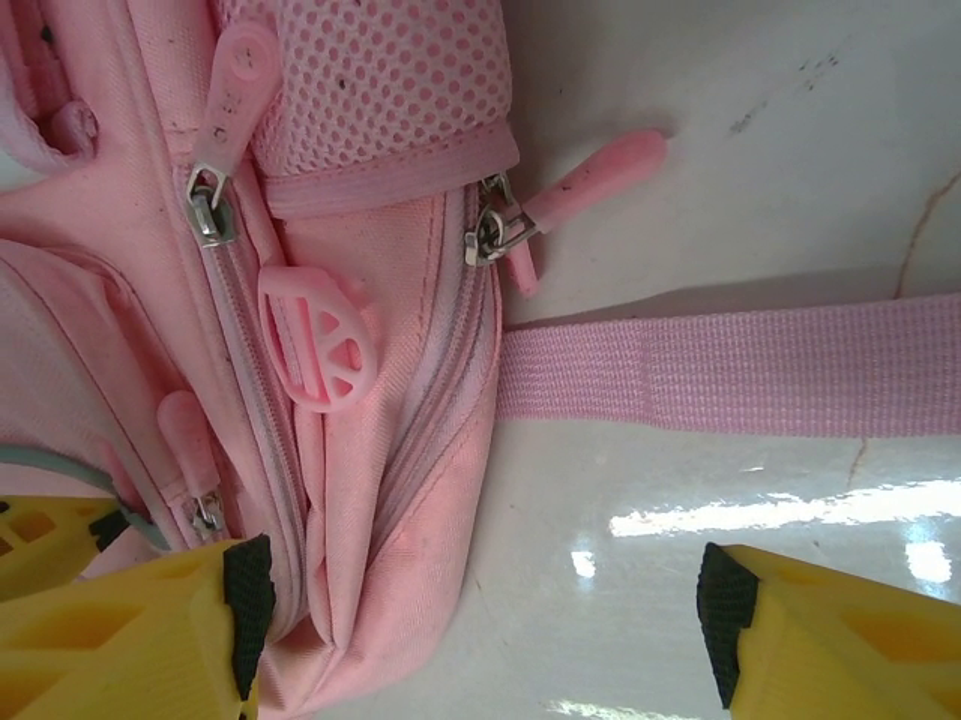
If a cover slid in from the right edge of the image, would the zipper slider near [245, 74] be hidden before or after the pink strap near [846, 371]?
after
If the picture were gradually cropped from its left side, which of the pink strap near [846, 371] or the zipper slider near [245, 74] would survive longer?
the pink strap
